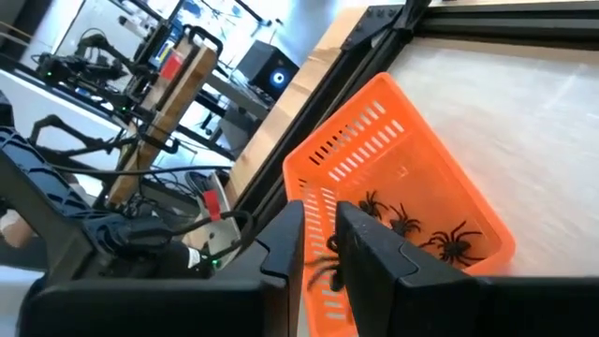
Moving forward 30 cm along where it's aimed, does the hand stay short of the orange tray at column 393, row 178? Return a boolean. false
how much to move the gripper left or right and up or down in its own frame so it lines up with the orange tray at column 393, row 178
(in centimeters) right: 6.5 cm, then down: 3.6 cm
